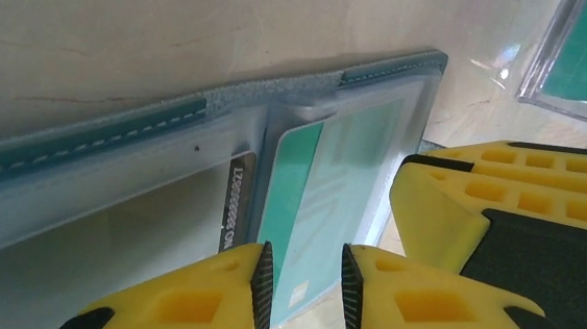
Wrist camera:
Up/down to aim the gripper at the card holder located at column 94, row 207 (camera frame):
up
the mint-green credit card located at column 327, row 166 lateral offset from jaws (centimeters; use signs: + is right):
0.6
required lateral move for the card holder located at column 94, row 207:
left
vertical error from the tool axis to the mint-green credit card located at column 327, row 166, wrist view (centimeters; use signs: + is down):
-0.6
